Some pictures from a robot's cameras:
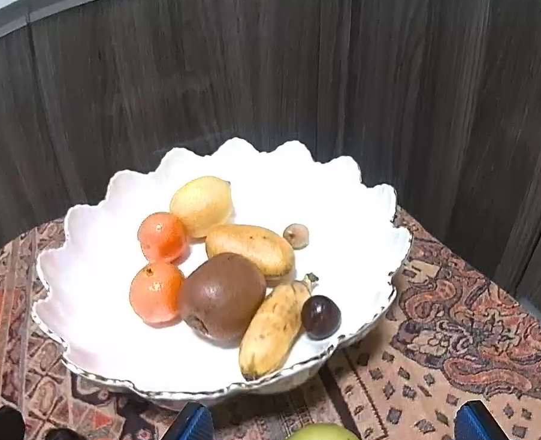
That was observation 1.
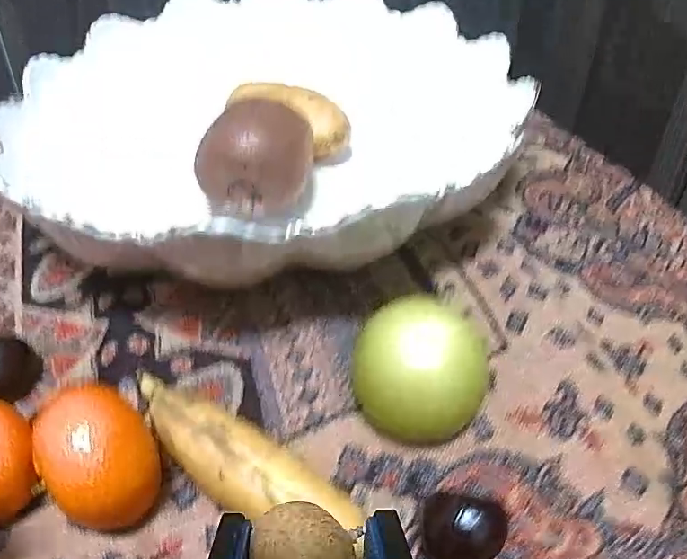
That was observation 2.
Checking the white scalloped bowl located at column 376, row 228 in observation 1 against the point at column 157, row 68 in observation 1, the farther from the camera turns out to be the point at column 157, row 68 in observation 1.
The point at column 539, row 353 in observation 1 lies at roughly two hundred four millimetres from the camera.
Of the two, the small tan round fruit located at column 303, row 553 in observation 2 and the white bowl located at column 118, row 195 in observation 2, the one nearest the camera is the small tan round fruit.
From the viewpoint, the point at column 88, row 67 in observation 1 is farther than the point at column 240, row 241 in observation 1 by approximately one hundred thirty-six millimetres.
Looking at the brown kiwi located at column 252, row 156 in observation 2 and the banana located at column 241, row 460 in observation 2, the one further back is the brown kiwi.
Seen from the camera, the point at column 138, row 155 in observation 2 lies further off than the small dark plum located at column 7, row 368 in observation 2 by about one hundred nineteen millimetres.
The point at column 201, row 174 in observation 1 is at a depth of three hundred seventy-four millimetres.
